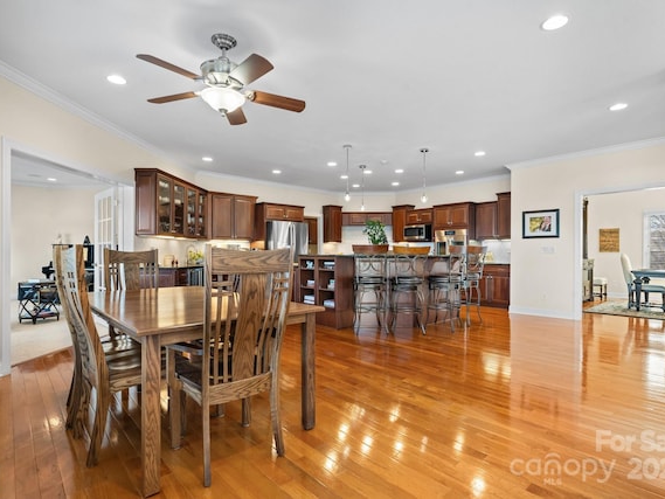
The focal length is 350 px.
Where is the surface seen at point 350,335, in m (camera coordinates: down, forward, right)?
(1.12, 4.47, 0.23)

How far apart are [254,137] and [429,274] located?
316cm

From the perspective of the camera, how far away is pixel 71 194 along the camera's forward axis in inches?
320

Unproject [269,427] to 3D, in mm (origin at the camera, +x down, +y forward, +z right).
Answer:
(1112, 2173, -393)

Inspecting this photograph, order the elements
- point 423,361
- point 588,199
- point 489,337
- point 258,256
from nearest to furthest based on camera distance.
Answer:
point 258,256 → point 423,361 → point 489,337 → point 588,199

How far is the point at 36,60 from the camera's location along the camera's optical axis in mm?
2893

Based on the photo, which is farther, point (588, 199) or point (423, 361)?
point (588, 199)

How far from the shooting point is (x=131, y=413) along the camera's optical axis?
2377 mm

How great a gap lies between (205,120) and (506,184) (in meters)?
5.77

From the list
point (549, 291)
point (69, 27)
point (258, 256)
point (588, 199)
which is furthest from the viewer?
point (588, 199)

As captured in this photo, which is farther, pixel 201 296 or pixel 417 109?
pixel 417 109

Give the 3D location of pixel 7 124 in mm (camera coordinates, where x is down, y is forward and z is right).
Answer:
(-1106, 3138, -2868)

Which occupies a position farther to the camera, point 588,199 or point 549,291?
point 588,199

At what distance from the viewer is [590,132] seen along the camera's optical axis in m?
4.43

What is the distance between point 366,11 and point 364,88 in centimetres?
108

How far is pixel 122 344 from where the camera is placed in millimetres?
2415

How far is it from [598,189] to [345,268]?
13.3 feet

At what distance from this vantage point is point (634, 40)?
248 centimetres

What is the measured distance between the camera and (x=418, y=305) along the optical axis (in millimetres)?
4872

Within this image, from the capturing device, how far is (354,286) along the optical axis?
498cm

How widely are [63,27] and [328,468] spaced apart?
10.8ft

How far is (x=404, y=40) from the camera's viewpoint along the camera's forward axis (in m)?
2.51

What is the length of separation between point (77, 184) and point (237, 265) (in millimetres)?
8559
